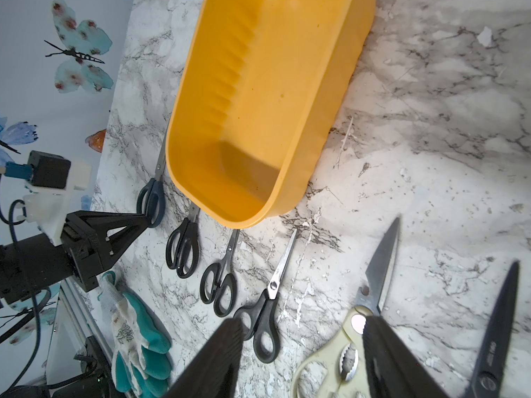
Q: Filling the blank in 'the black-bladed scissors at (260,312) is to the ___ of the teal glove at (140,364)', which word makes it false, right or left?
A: left
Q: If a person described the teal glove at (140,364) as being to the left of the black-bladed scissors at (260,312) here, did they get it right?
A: yes
